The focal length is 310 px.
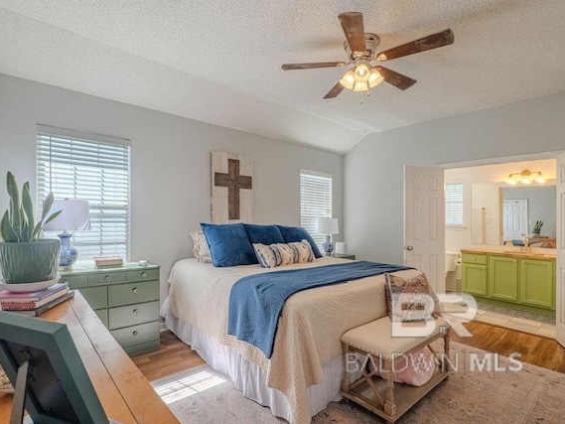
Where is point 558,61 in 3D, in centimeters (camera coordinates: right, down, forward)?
(250, -137, 290)

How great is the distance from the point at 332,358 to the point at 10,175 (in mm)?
2131

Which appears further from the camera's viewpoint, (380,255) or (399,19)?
(380,255)

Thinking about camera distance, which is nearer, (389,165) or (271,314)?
(271,314)

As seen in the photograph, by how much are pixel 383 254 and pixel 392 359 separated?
318 cm

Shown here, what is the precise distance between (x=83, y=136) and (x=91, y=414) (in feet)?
10.4

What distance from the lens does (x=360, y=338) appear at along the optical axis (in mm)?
2178

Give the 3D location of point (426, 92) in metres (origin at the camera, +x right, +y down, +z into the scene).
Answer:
(1.65, -1.37, 3.62)

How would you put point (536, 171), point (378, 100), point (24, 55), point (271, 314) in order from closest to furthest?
point (271, 314), point (24, 55), point (378, 100), point (536, 171)

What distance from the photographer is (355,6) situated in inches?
85.3

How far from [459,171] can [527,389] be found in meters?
3.94

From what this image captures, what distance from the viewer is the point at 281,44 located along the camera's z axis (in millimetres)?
2615

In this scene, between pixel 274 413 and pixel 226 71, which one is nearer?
pixel 274 413

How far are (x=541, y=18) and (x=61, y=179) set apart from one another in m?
4.21

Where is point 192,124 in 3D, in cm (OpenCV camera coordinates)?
(-113, -109, 382)

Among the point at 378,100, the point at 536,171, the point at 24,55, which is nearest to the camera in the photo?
the point at 24,55

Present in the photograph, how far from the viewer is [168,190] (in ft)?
11.8

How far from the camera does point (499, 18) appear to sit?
233cm

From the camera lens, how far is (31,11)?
2.18 m

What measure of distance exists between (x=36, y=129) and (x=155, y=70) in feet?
3.95

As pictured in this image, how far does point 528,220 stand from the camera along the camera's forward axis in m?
5.02

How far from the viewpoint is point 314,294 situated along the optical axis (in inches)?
87.0

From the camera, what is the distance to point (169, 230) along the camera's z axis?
3.58 meters
